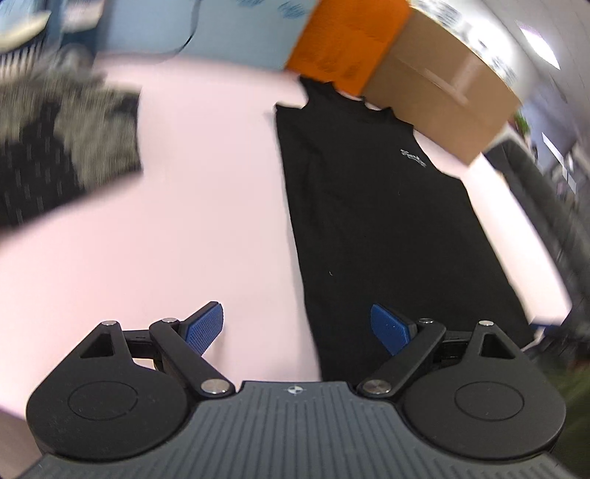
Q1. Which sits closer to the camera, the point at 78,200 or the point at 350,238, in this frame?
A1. point at 78,200

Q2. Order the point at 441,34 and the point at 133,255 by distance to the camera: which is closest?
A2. point at 133,255

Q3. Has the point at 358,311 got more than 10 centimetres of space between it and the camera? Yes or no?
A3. yes

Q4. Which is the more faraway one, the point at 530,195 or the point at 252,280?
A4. point at 530,195

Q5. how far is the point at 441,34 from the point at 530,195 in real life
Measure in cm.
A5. 167.9

